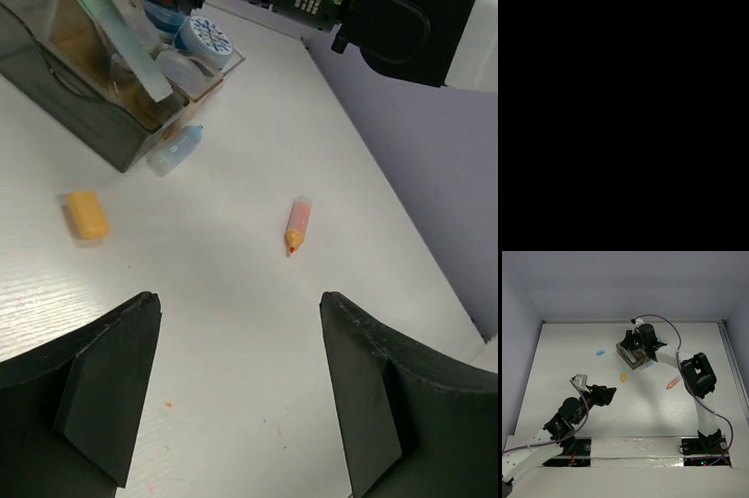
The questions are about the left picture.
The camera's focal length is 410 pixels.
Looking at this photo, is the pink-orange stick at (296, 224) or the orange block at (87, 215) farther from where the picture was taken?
pink-orange stick

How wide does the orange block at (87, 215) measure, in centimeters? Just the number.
2.4

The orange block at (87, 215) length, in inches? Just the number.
1.7

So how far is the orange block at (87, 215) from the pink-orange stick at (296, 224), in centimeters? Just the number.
25.6

